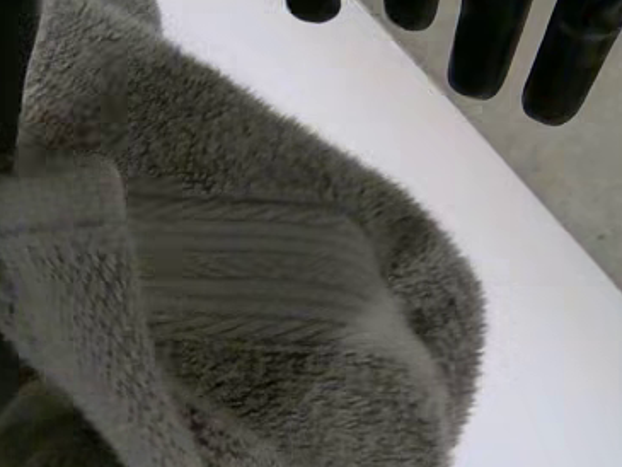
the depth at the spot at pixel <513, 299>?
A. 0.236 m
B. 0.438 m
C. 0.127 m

B.

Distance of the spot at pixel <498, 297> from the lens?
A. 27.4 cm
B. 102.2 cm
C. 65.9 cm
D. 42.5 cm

D.

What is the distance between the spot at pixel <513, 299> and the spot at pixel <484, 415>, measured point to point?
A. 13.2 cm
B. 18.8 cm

A.

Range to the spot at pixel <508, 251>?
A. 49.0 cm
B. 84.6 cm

A.

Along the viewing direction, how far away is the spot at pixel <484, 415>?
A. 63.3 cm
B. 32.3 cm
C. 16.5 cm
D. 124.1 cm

B.

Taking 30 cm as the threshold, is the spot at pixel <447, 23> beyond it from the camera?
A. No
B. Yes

B.

